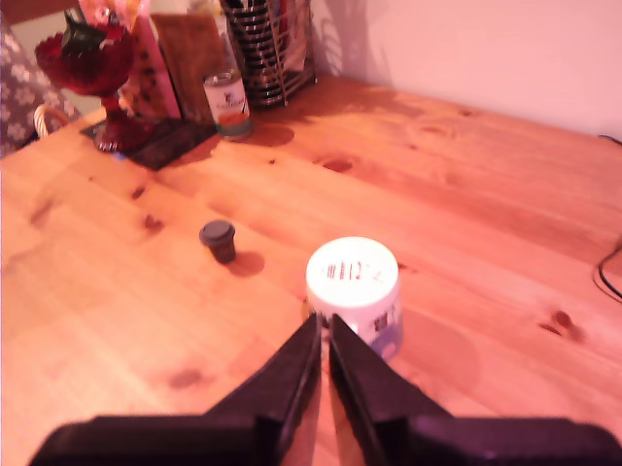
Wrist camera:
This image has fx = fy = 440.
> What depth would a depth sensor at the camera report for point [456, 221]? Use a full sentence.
The distance from the camera to point [456, 221] comes out to 48.1 centimetres.
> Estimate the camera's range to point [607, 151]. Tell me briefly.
The depth of point [607, 151] is 53.9 centimetres.
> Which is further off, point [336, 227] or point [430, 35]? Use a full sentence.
Of the two, point [336, 227] and point [430, 35], the farther is point [430, 35].
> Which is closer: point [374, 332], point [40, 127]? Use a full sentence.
Of the two, point [374, 332] and point [40, 127], the one nearest the camera is point [374, 332].
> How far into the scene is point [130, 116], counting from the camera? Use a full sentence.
As far as I can tell, point [130, 116] is 68.9 centimetres from the camera.
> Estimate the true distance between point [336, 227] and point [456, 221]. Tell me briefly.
As the crow flies, point [336, 227] to point [456, 221] is 13.0 centimetres.
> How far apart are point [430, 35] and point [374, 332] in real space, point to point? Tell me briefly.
The distance from point [430, 35] to point [374, 332] is 48.2 centimetres.
